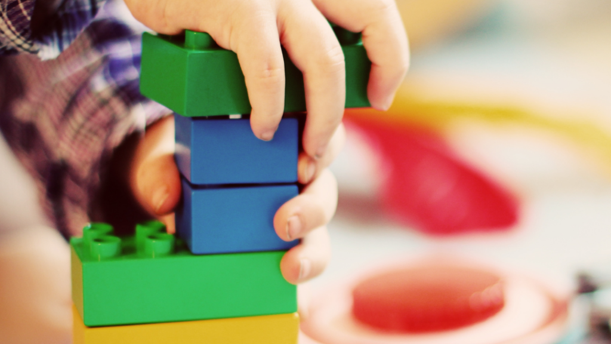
What's the depth of the blurred red toy at (433, 180) in this frame, in m?
0.509 meters.
distance from camera to the blue building block at (235, 151), in m?
0.251 meters.
which is deeper the red plastic disc or the spot at pixel (469, 192)
The spot at pixel (469, 192).
Camera distance of the yellow block at (195, 332), in m?
0.256 meters.
Checking: how far is the spot at pixel (509, 36) from my camera right now, in m?
0.493 meters.
